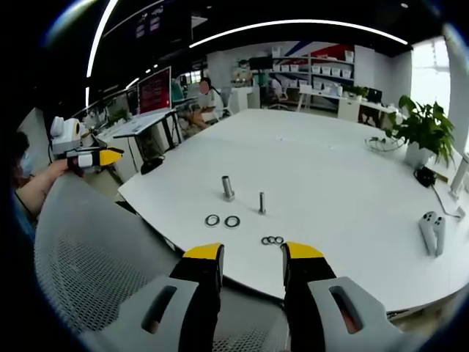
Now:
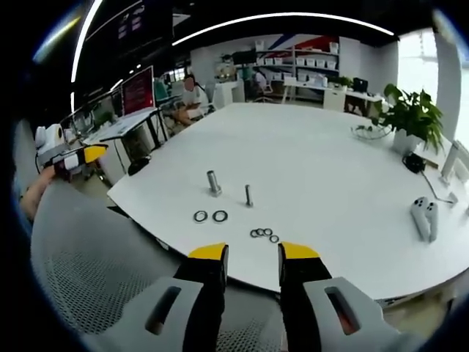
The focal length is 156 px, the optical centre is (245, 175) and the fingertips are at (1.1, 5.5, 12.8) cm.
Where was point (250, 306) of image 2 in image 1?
[255, 312]
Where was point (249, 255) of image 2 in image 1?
[259, 263]
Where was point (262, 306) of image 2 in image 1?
[267, 312]
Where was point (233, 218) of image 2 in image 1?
[245, 224]
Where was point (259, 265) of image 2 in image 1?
[267, 273]
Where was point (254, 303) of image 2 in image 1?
[260, 310]
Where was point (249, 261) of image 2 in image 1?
[258, 269]
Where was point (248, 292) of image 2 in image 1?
[254, 299]
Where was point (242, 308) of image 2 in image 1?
[247, 313]
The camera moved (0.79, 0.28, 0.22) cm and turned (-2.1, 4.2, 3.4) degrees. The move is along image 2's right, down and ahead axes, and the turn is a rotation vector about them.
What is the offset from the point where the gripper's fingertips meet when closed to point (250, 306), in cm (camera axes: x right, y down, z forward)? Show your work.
Match in image 1: (255, 312)
Lens distortion: too large to triangulate
Depth ≈ 18.2 cm
Right of the camera ≈ 0.7 cm
Down from the camera ≈ 20.7 cm
From the fingertips = (right, down, depth) - fingertips = (0.7, 20.7, 18.2) - (1.1, 5.5, 12.8) = (-0.4, 15.2, 5.4) cm
Between the fingers? no
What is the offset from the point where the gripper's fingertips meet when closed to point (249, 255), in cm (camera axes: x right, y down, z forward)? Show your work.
Match in image 1: (259, 263)
Lens distortion: too large to triangulate
Depth ≈ 26.3 cm
Right of the camera ≈ 0.7 cm
Down from the camera ≈ 14.9 cm
From the fingertips = (right, down, depth) - fingertips = (0.7, 14.9, 26.3) - (1.1, 5.5, 12.8) = (-0.4, 9.4, 13.5) cm
Between the fingers? no
